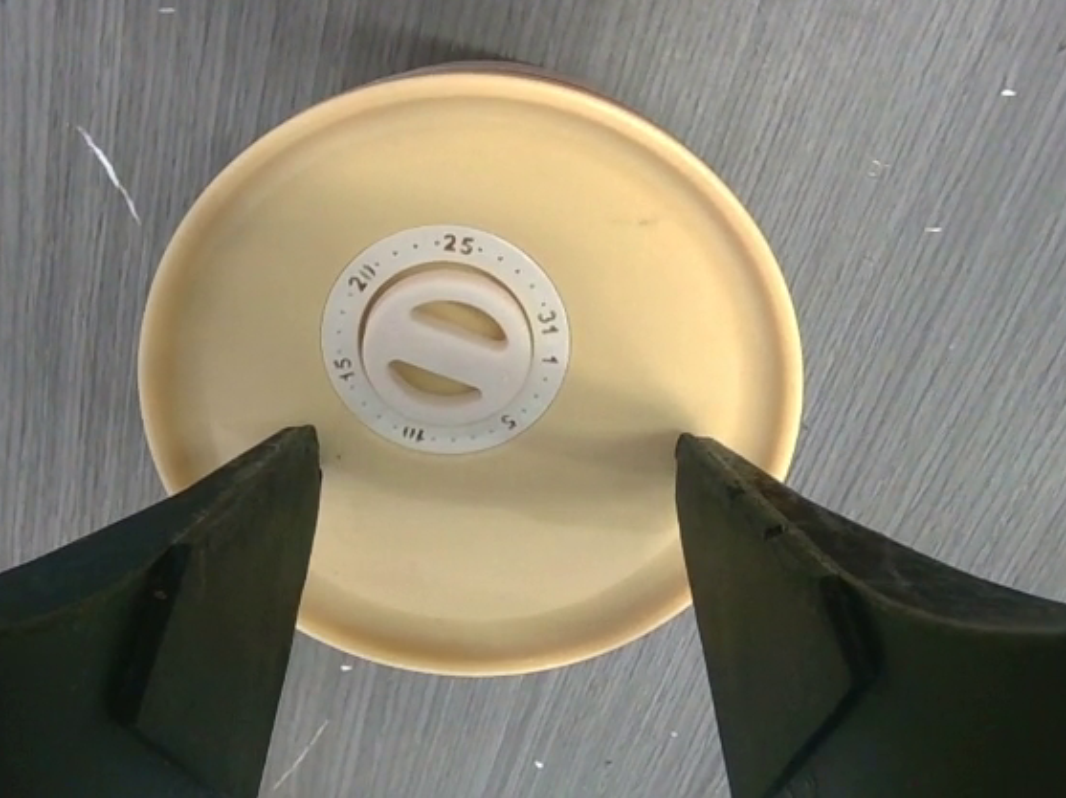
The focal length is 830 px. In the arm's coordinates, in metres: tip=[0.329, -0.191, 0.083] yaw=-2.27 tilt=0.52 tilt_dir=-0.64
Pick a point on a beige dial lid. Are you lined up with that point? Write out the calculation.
Beige dial lid: pixel (494, 554)
Spot straight below the gripper: (494, 446)
Gap right in the picture ≈ 0.000 m
Gap up in the picture ≈ -0.022 m
Picture right, in the arm's axes = (cos(yaw), sin(yaw)) = (cos(-2.27), sin(-2.27)) = (-0.644, -0.765)
Picture up, in the arm's axes = (-sin(yaw), cos(yaw)) = (0.765, -0.644)
Move = gap right · picture right + gap up · picture up = 0.000 · (-0.644, -0.765) + (-0.022) · (0.765, -0.644) = (-0.017, 0.014) m
Goal = tip + move = (0.329, -0.191) + (-0.017, 0.014) = (0.312, -0.177) m
Distance to move = √((-0.017)² + 0.014²) = 0.022 m
Lined up (within 0.02 m)? 0.022 ≥ 0.02, so no
